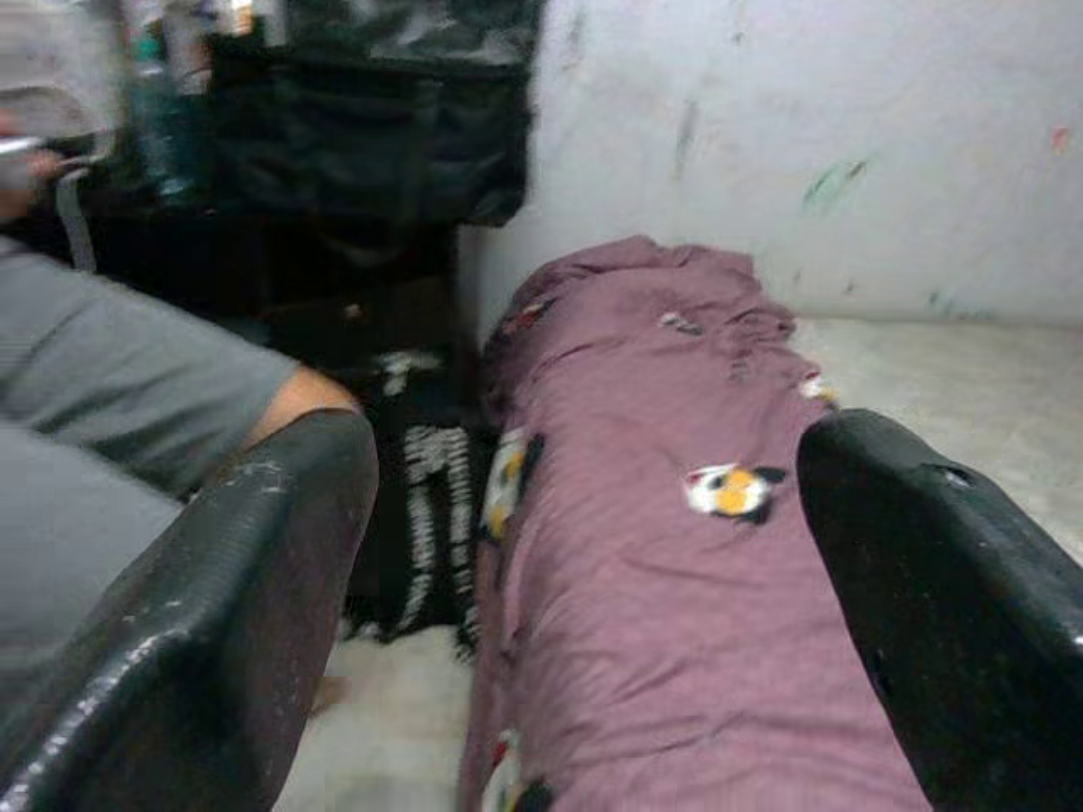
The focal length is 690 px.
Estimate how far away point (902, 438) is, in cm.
8.5
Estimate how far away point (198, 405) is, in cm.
68.7
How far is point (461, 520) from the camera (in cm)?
111.3
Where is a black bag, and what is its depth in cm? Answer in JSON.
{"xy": [390, 114], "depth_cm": 89.7}
